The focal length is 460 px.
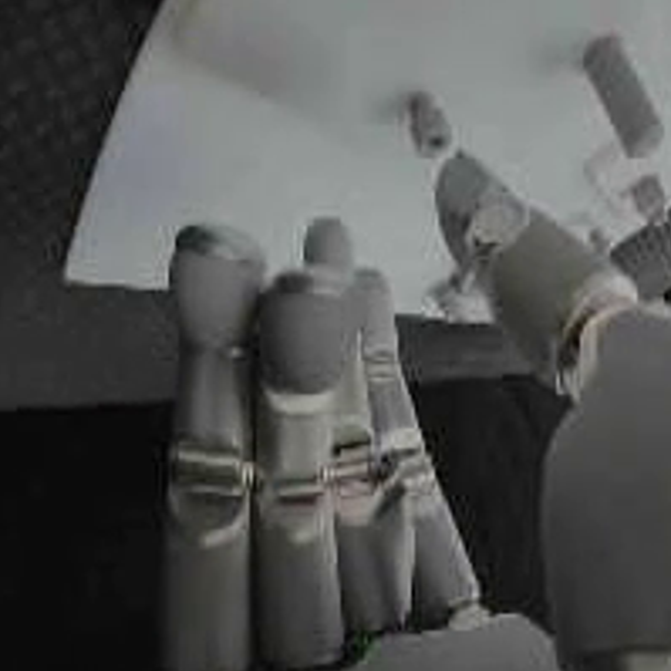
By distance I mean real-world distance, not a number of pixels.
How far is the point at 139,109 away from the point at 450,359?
1.435 feet

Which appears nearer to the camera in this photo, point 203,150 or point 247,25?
point 247,25

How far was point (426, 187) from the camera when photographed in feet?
0.658

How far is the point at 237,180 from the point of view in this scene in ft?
0.561

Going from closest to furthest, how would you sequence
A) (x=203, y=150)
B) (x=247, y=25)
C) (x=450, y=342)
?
(x=247, y=25) < (x=203, y=150) < (x=450, y=342)

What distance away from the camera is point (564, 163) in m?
0.212

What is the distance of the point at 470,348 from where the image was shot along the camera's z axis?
19.61 inches

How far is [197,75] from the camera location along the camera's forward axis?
0.423ft

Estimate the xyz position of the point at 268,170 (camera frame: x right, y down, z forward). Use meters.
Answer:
(-0.027, -0.049, 0.169)

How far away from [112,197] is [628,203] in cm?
30.6

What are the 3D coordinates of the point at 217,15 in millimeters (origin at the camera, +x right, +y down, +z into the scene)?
(-34, -63, 106)

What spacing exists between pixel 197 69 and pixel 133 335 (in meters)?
0.156

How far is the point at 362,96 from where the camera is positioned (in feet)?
0.465

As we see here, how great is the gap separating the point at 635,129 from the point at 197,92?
14.4 cm

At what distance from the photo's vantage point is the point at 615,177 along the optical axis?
0.233m

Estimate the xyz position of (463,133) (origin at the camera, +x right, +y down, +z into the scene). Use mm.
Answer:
(49, -66, 170)

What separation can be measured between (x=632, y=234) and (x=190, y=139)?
367 millimetres

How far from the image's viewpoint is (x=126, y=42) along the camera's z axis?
0.119m

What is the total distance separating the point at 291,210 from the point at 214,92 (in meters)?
0.064

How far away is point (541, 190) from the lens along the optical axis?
0.762ft

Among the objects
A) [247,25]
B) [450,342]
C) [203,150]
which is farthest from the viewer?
[450,342]
